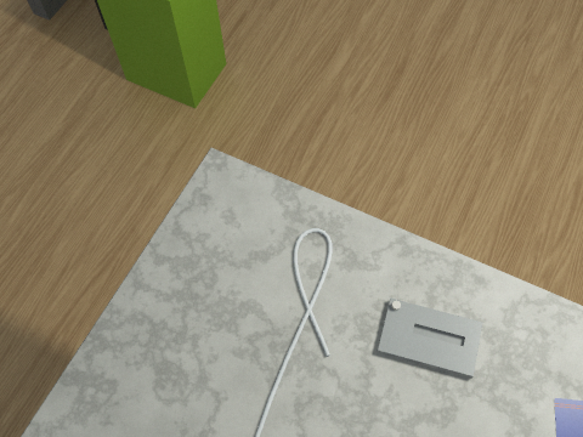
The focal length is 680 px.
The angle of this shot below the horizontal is 63°.
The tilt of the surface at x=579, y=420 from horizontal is 0°.
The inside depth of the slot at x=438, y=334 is 0.8 centimetres.
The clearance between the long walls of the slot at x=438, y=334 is 1.6 centimetres.
